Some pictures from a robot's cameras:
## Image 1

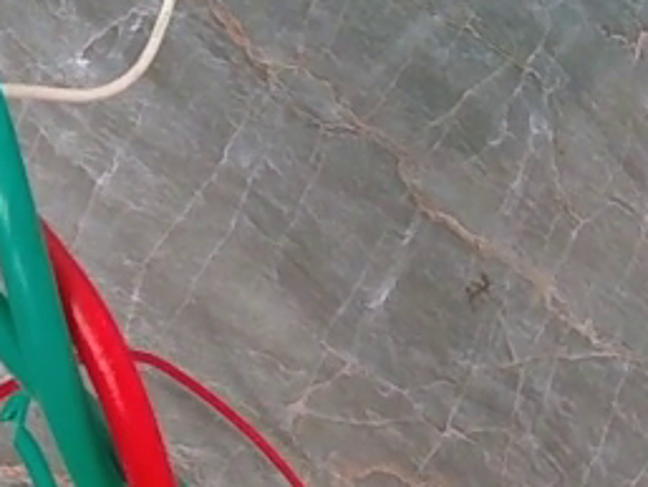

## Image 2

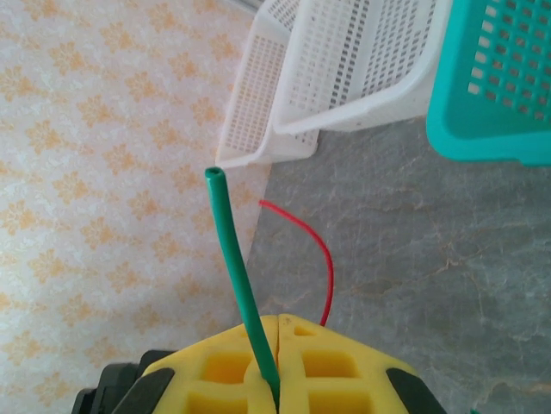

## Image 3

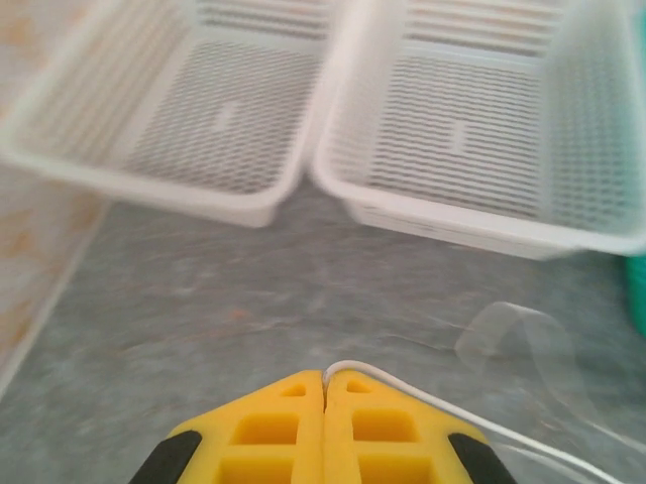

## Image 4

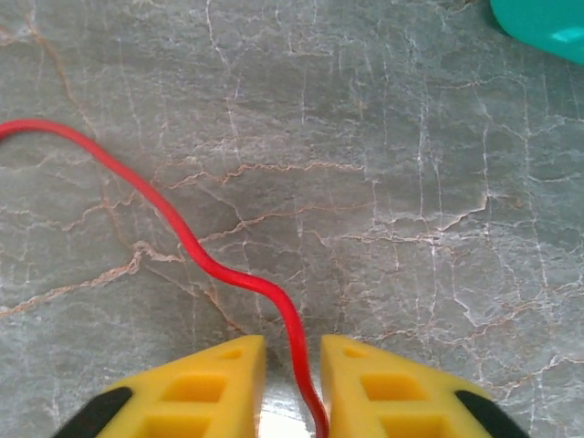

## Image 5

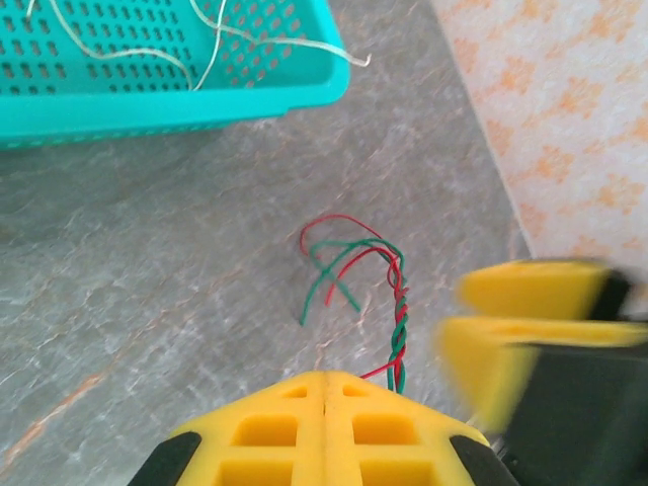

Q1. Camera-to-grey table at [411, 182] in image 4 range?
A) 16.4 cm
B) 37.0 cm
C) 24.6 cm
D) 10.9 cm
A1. D)

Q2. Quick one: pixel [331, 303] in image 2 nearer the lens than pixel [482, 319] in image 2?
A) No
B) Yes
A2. A)

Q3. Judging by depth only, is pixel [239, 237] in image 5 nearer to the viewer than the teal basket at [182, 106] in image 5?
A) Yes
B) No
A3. B)

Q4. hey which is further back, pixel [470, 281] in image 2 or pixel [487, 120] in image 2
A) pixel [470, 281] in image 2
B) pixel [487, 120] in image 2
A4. A)

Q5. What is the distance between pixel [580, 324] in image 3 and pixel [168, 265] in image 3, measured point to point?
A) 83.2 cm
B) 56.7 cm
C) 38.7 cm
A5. C)

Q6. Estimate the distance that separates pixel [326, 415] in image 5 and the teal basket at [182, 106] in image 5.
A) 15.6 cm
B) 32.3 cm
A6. A)

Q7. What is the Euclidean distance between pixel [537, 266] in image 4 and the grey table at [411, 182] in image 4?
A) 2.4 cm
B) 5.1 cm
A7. B)

